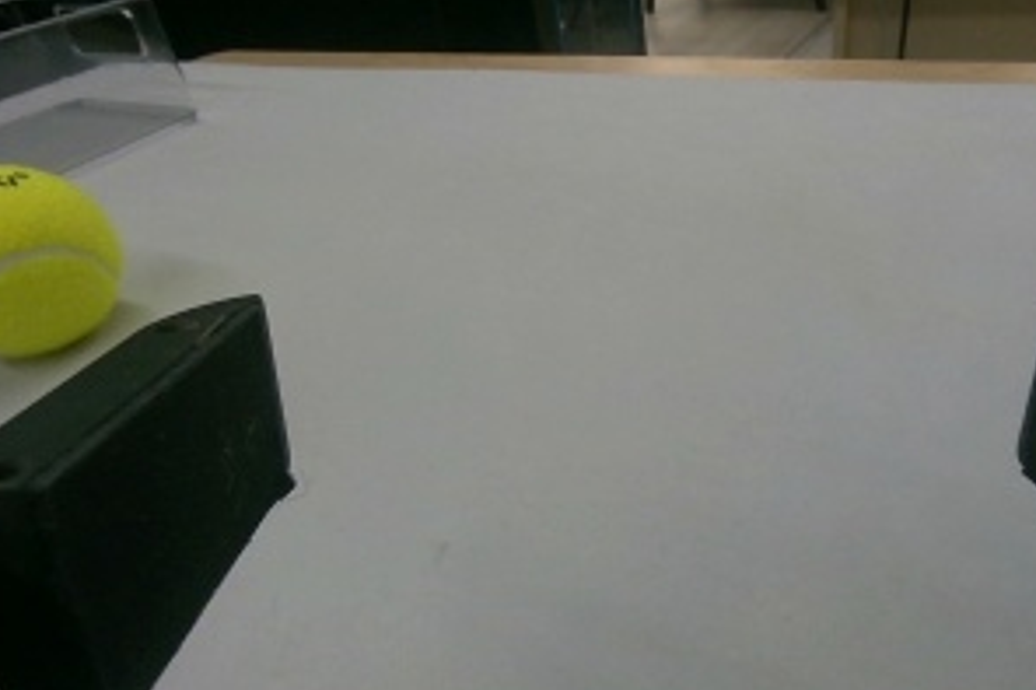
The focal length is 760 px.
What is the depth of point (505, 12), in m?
1.559
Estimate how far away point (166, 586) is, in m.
0.067
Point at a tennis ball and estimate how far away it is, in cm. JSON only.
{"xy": [1, 257], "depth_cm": 24.0}
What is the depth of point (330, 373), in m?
0.244
